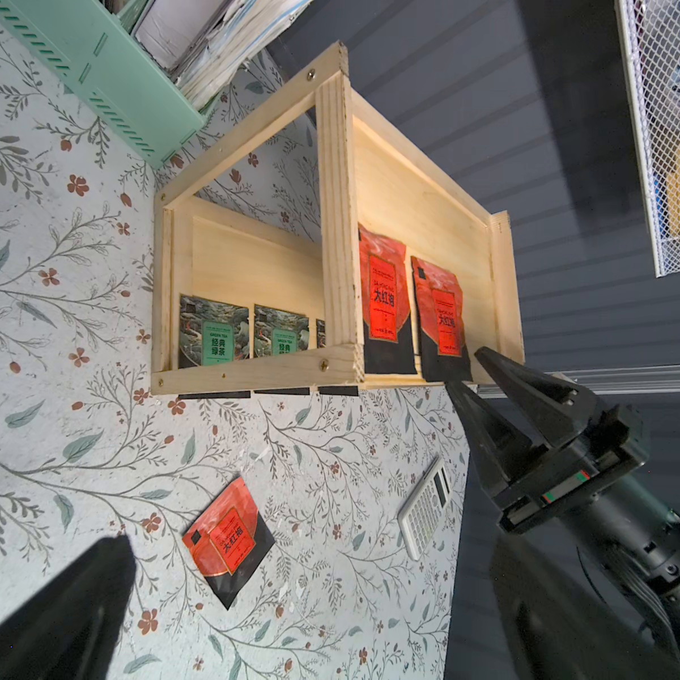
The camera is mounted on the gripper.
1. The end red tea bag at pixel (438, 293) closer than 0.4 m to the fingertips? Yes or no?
yes
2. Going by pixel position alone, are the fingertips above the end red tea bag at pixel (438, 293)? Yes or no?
no
